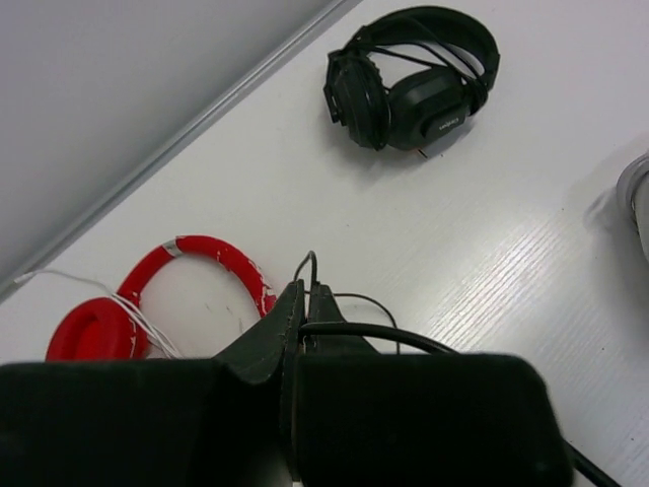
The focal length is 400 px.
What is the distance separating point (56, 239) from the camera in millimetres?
465

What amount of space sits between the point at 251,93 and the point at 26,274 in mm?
333

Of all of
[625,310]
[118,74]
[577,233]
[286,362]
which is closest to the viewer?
[286,362]

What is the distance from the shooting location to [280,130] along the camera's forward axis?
45.9 cm

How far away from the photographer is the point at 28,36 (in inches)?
13.70

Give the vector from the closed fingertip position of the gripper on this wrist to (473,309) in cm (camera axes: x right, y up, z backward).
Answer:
(13.6, -4.0, -20.4)

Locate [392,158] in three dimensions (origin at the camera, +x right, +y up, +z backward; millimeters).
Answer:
(68, 90, -421)

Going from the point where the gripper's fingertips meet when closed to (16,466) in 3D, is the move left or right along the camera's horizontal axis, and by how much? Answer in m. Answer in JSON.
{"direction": "left", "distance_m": 0.017}

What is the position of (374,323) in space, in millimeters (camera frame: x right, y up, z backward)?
(42, -72, -363)

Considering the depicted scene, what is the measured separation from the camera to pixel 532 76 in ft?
1.412

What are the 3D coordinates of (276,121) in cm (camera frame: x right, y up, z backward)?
(-6.1, 14.3, -46.4)

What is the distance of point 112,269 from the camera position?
16.90 inches

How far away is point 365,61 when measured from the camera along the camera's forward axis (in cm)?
38.1

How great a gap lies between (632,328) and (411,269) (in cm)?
18.7

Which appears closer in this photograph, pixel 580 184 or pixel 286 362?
pixel 286 362

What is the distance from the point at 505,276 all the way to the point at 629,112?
220 mm

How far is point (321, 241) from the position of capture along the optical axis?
400mm

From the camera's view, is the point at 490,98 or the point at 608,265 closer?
the point at 608,265

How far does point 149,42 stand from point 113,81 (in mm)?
58

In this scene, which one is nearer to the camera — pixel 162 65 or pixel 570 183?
pixel 570 183

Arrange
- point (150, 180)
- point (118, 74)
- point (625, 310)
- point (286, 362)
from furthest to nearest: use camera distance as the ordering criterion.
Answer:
point (150, 180)
point (118, 74)
point (625, 310)
point (286, 362)

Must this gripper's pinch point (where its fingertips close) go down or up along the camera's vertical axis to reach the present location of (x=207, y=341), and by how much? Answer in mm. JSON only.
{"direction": "down", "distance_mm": 75}

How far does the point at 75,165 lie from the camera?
0.449 meters

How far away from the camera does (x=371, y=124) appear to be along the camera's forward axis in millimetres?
368

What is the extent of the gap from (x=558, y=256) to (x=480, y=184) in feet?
0.323

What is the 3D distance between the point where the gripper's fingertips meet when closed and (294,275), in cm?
24.5

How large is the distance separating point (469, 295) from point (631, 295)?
5.28 inches
